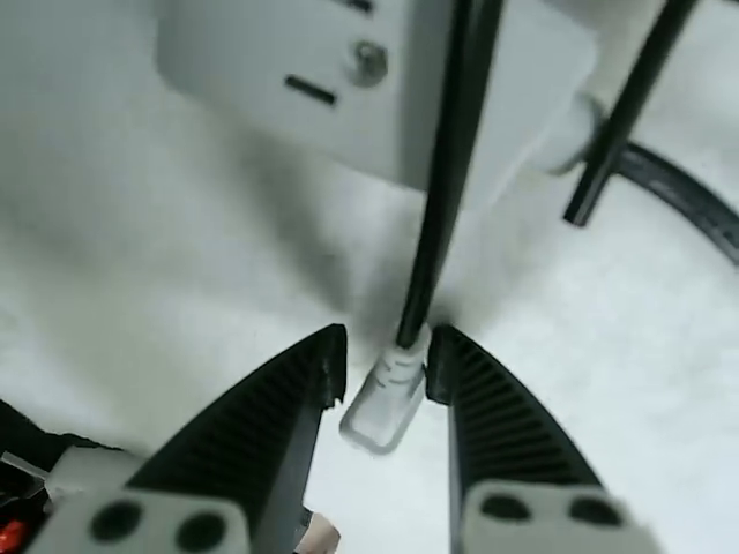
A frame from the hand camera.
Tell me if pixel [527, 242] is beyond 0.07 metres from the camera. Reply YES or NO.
YES
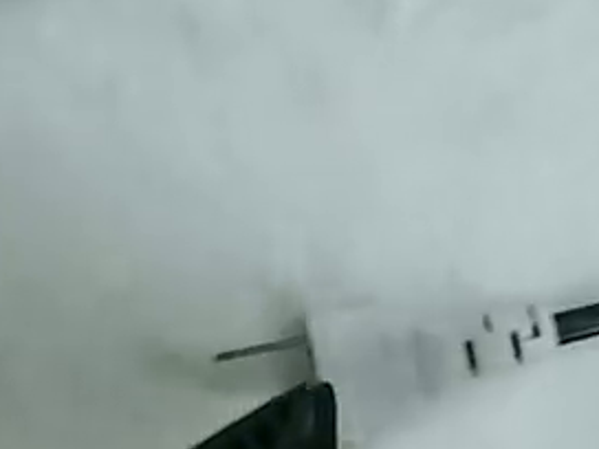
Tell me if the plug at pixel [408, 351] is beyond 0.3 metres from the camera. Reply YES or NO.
NO
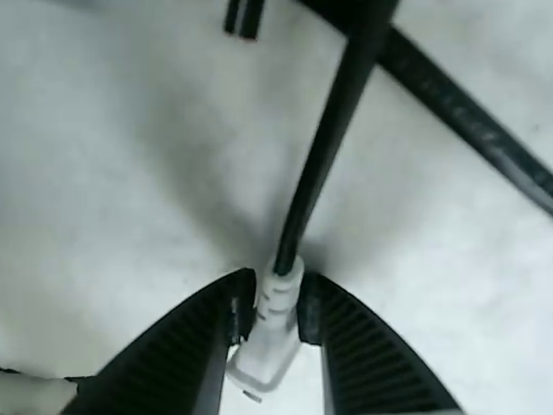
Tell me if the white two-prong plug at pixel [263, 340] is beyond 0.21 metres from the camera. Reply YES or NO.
NO
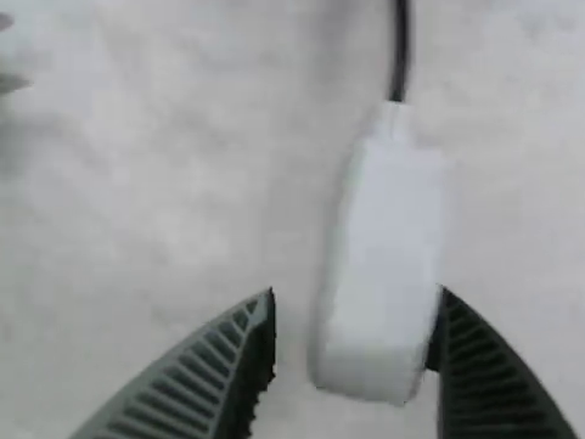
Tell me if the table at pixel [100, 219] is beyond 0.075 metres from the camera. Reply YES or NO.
YES
